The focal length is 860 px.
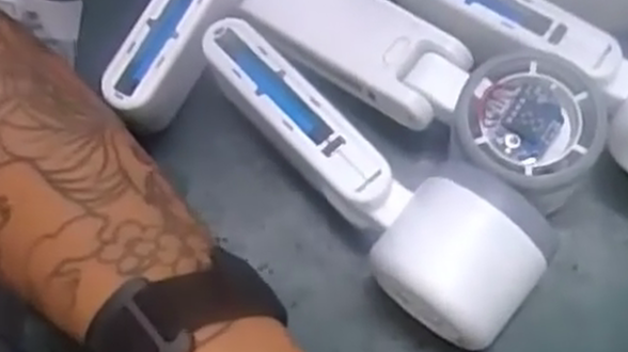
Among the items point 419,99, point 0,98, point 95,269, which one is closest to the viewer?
point 95,269

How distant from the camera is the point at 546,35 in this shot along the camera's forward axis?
0.35 m

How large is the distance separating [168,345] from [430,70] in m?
0.16

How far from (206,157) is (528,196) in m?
0.14

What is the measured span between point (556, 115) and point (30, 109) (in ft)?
0.66

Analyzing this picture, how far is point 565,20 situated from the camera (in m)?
0.35

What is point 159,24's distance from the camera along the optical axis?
1.191ft

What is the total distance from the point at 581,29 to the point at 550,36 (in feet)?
0.04

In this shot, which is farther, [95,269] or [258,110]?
[258,110]

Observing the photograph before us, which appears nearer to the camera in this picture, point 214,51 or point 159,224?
point 159,224

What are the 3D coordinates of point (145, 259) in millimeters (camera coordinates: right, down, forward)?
(-57, 28, 292)

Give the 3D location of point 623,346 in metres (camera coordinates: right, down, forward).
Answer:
(0.130, 0.072, 0.355)

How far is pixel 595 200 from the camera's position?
1.191ft

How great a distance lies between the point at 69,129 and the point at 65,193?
3.0 centimetres

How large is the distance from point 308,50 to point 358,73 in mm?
26

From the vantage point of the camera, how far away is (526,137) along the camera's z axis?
1.091ft

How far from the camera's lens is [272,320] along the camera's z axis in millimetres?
300

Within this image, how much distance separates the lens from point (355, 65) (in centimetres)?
36.5

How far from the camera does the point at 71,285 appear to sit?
0.29 m

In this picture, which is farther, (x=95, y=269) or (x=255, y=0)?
(x=255, y=0)

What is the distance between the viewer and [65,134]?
0.32m

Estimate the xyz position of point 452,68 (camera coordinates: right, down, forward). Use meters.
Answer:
(0.058, -0.045, 0.356)

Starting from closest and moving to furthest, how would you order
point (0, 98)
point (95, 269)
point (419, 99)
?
point (95, 269) → point (0, 98) → point (419, 99)
